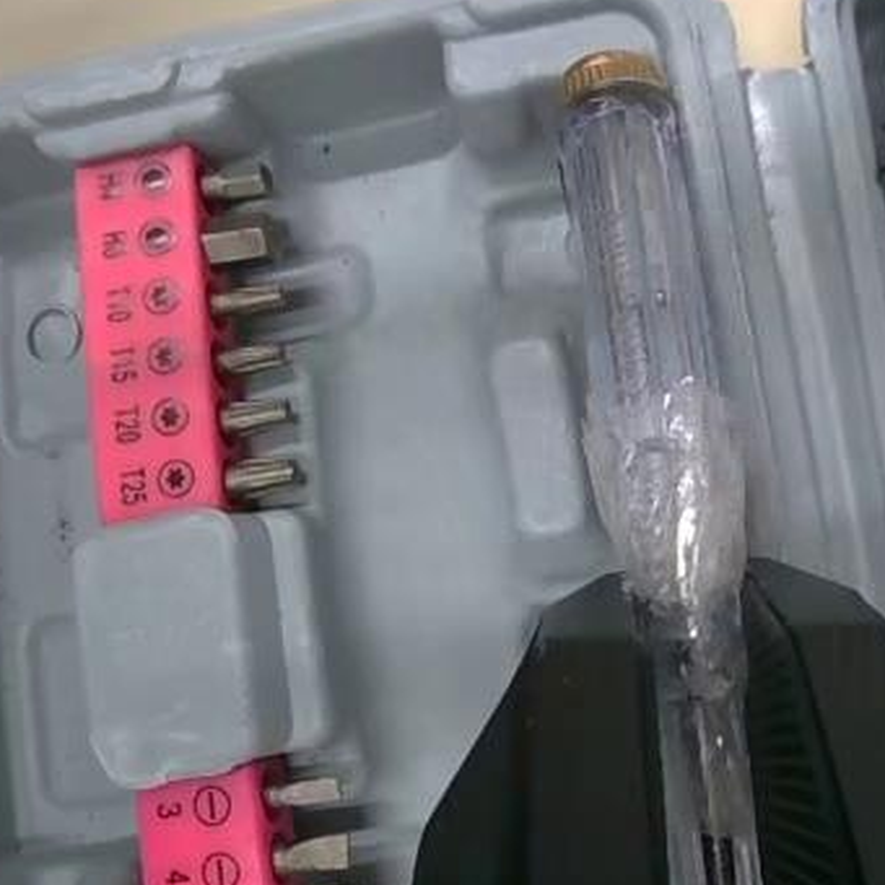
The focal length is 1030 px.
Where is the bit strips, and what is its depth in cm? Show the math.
Location: (154, 336)
Edge pixels: (171, 149), (201, 504)
Span in the image = √((201 - 171)² + (504 - 149)²) = 356 px
Actual span ≈ 4.6 cm
Distance from the camera = focal length × actual span / span in the image = 1030 × 4.6 / 356 = 13.3 cm
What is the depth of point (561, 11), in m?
0.121
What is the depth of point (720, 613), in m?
0.092
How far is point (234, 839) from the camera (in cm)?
11.9
